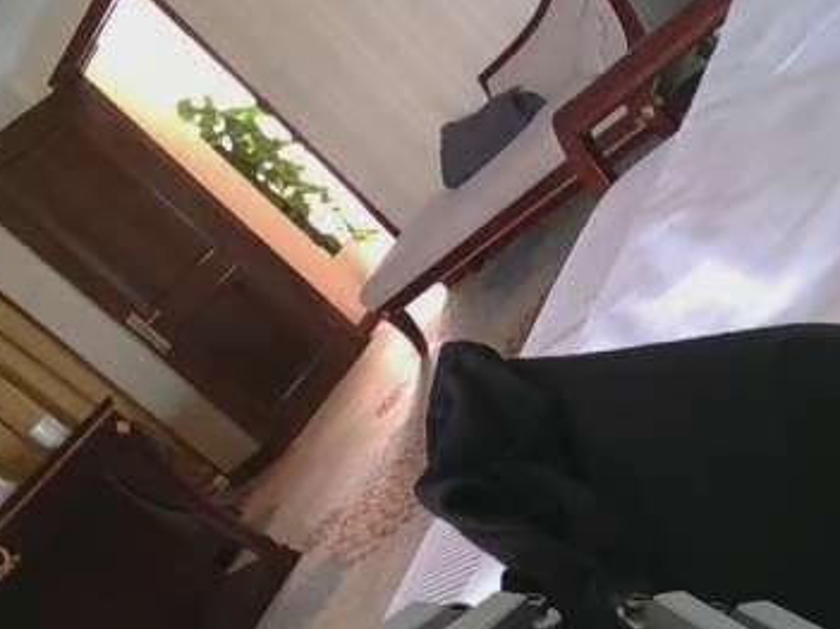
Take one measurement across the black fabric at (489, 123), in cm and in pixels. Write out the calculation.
Real size: about 44.8 cm
Edges: (441, 164), (529, 91)
Size in pixels = sqrt((529 - 441)^2 + (164 - 91)^2) = 114 px
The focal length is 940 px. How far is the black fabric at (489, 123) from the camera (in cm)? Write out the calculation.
Depth = focal length * real size / size in pixels = 940 * 44.8 / 114 = 369.4 cm
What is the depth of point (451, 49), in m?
3.812
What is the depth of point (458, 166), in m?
3.698
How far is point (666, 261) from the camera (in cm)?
54.8
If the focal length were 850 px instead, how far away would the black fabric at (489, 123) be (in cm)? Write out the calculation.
Depth = focal length * real size / size in pixels = 850 * 44.8 / 114 = 334.0 cm
